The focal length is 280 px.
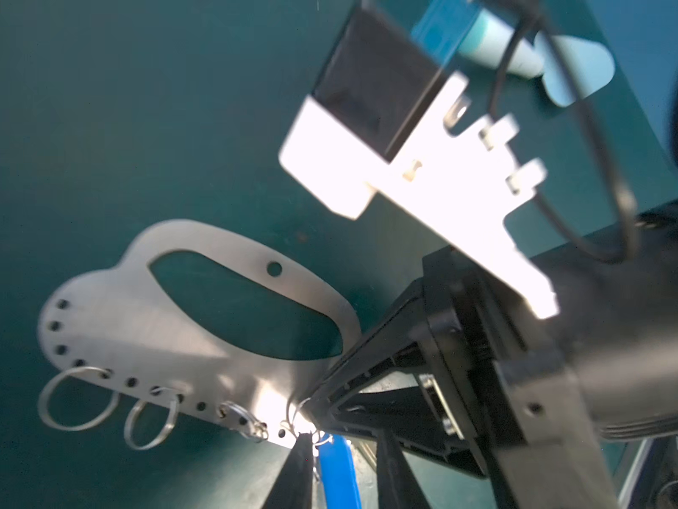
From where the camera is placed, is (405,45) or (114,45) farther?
(114,45)

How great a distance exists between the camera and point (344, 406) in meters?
0.13

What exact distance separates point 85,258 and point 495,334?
16.4 centimetres

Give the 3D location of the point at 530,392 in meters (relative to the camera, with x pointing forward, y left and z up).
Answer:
(0.065, -0.046, -0.031)

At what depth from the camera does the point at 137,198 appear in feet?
0.46

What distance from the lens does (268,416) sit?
135 mm

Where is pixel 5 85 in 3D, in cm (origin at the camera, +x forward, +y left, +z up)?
(13.2, 14.3, 6.8)

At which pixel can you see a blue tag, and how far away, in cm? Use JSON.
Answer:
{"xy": [337, 472], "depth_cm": 12.5}

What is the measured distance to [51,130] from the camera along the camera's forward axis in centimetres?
13.3

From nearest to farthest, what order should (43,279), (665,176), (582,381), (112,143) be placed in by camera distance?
(582,381), (43,279), (112,143), (665,176)

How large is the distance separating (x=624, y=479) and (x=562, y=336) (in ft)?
0.88

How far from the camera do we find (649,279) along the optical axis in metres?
0.08

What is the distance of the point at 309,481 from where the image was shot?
72 mm

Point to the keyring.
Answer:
(153,419)

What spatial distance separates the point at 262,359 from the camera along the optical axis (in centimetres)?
14.1

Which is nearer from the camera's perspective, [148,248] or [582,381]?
[582,381]

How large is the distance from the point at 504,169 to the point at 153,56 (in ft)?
0.58

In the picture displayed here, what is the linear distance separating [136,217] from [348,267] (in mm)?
109

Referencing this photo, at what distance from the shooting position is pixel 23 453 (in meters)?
0.10
